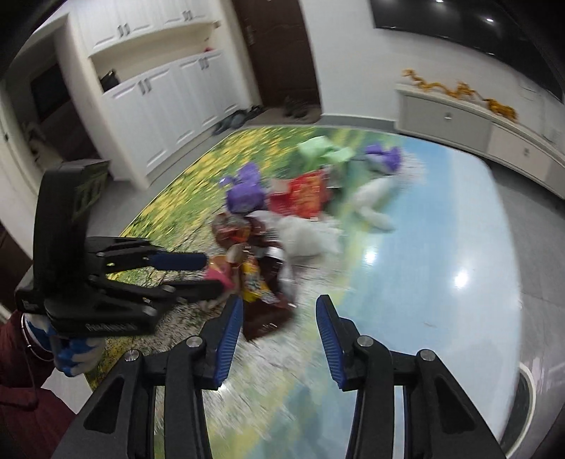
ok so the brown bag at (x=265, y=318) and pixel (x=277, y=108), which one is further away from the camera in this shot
pixel (x=277, y=108)
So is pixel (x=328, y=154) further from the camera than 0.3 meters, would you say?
nope
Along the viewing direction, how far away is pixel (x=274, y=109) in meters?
2.13 meters
